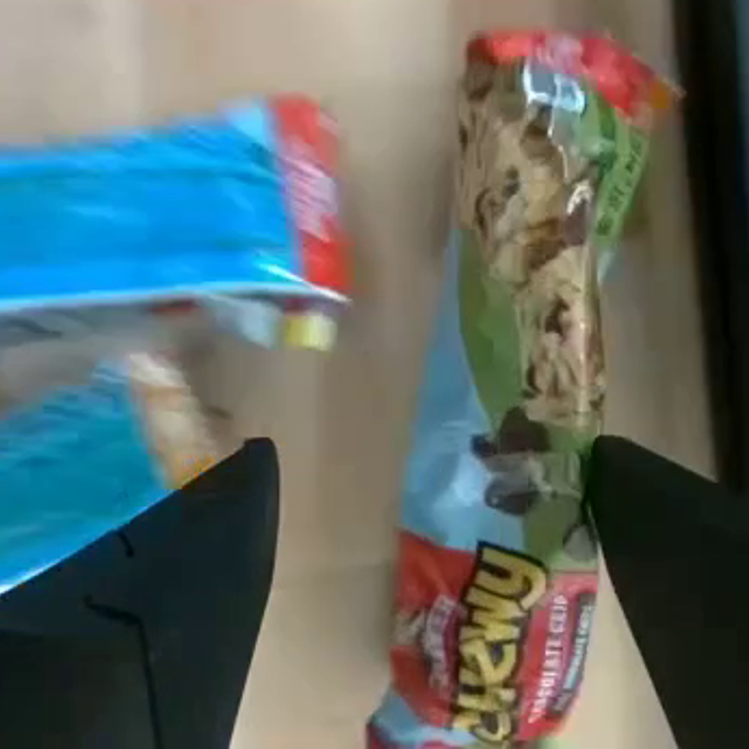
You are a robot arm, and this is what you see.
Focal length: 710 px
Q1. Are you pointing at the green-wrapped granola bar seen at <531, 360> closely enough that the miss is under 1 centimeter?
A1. No

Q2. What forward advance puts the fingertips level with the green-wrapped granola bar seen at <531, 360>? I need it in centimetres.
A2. Around 0.5 centimeters to go.

